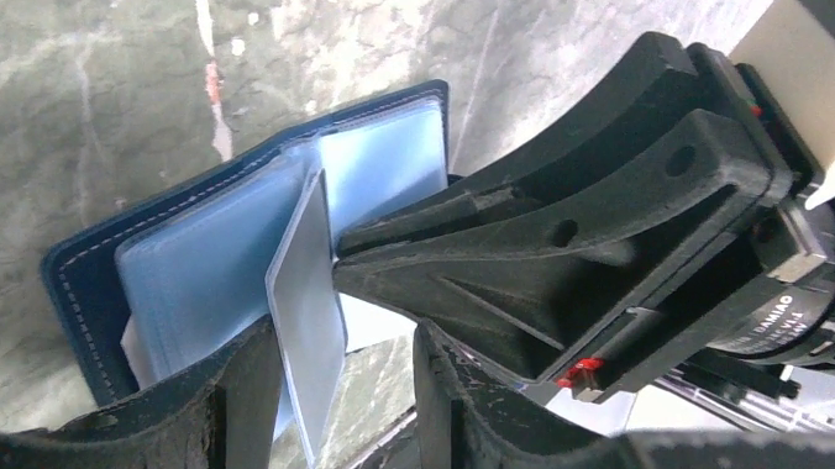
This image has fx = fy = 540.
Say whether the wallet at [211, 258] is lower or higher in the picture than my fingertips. higher
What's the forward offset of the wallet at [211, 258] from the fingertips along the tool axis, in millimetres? 10
